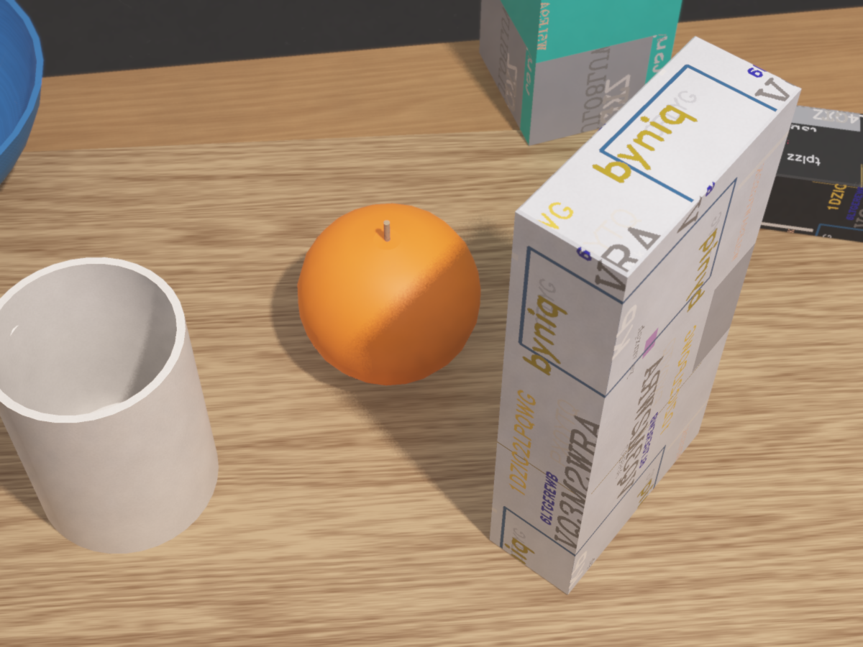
### Need to know how much deeper the point at (28, 89) is than the box @ (628, 303). Use mm. Reply in plain English.
Around 257 mm, I think.

### Looking at this photo, what's the depth of the point at (803, 318)? Use mm. Reply in plain English.
It's 605 mm away.

### How far apart, point to point, are the point at (467, 234) and the box @ (628, 303)? Use mm. Reply in plain English.
It comes to 260 mm.

### which is nearer, the point at (299, 287) or the point at (597, 86)
Reply in plain English.
That's the point at (299, 287).

### Tell me how far it is between the point at (28, 89) and the point at (40, 318). Use mm. Reply in plain English.
I'd say 172 mm.

### Next: the point at (375, 257) or the point at (467, 234), which is closer to the camera? Reply in plain English.
I'd say the point at (375, 257).

### Give me the depth of the point at (40, 318). Use mm. Reply in plain English.
Close to 510 mm.

### The point at (299, 287) and the point at (375, 257): distance? Use mm. Reply in plain English.
My estimate is 42 mm.

